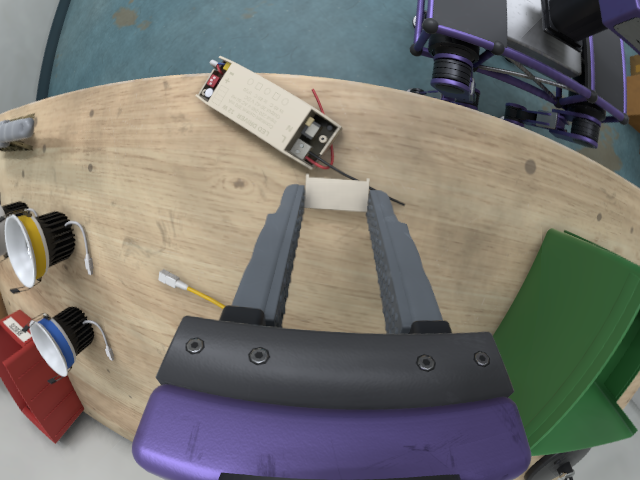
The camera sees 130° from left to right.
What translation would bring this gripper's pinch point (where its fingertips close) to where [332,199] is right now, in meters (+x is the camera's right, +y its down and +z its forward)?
(-0.002, 0.000, -0.004)

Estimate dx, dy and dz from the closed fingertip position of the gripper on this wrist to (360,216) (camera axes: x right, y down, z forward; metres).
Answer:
(0.021, 0.006, 0.048)

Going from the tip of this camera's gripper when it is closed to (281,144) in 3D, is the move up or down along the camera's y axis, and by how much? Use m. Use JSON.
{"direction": "up", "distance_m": 0.040}

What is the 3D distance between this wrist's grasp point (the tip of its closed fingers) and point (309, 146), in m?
0.048

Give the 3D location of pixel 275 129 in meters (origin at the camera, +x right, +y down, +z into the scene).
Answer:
(-0.030, -0.074, 0.178)

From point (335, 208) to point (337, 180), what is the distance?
0.054 feet

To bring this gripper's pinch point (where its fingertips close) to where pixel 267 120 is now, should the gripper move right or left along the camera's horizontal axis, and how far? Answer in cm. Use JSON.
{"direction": "left", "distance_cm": 4.5}

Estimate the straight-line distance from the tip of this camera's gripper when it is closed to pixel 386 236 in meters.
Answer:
0.055

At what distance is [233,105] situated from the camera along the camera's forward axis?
176mm

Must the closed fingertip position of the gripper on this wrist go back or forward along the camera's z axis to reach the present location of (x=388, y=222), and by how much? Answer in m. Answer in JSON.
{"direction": "back", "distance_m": 0.039}

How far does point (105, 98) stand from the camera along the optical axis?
0.207m

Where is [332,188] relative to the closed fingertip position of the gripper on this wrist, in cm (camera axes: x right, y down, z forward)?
(-0.2, -0.6, -0.5)

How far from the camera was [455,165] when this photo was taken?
0.636 ft

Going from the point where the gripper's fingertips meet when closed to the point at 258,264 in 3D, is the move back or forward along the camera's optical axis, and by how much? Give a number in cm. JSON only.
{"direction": "back", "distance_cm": 6.8}

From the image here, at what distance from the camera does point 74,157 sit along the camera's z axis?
0.752ft

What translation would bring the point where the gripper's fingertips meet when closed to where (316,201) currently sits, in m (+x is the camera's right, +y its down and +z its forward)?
(-0.012, 0.002, -0.004)

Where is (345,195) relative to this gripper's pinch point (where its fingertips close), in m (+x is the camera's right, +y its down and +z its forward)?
(0.005, -0.002, -0.005)

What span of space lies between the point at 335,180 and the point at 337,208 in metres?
0.016

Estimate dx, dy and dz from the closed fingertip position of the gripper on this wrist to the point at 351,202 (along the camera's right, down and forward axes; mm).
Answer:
(9, 2, -4)

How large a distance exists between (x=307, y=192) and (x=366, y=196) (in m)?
0.034
